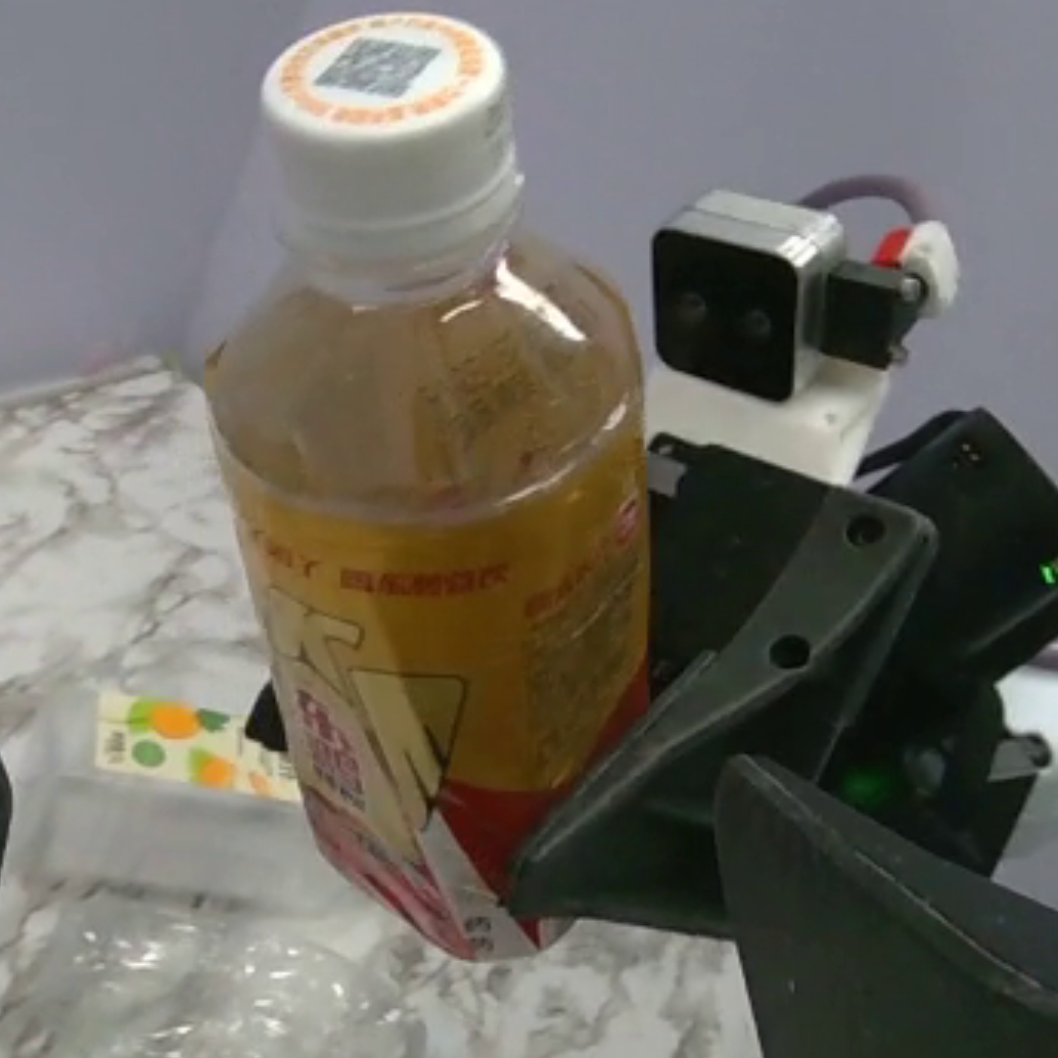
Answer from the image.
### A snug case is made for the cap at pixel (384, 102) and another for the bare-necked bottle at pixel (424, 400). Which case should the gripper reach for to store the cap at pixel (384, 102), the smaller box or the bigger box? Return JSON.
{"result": "the smaller box"}

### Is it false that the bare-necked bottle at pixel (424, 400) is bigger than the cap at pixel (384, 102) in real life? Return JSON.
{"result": "no"}

